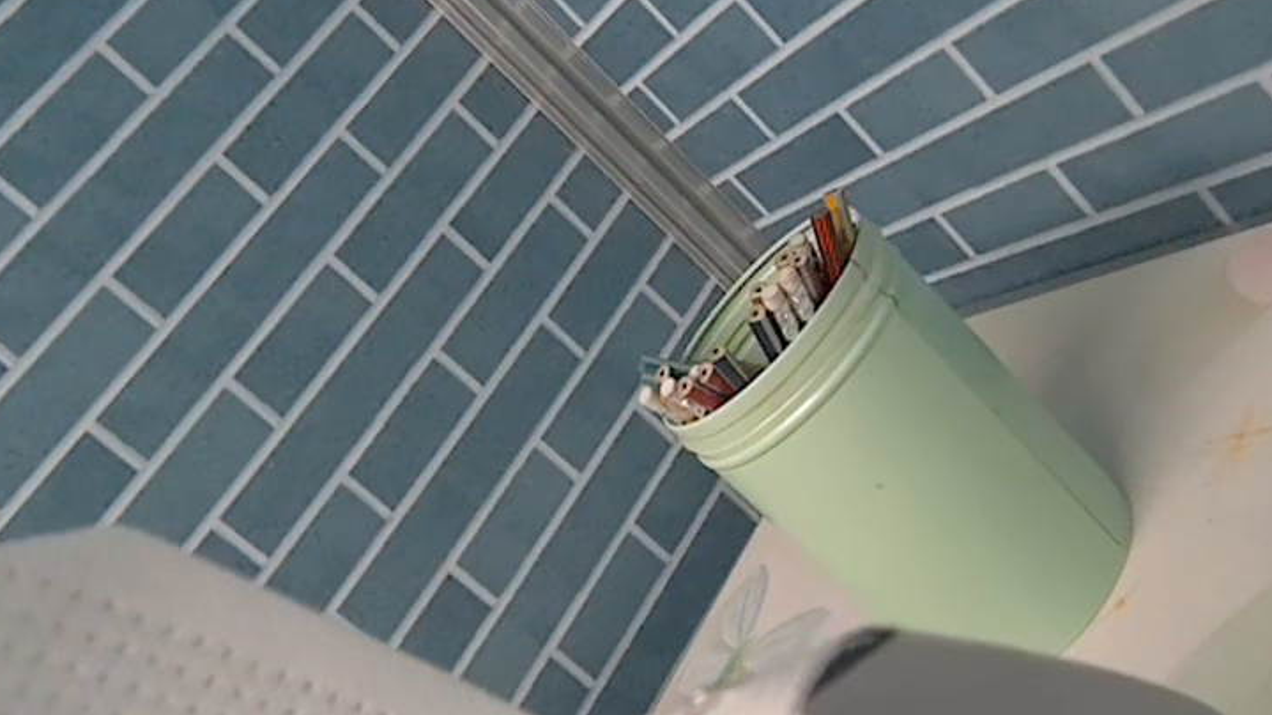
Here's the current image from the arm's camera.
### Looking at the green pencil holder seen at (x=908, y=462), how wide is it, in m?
0.097 m.

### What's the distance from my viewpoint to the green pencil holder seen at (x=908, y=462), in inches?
17.1 in.

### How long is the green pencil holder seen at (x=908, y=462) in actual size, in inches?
6.2 in.

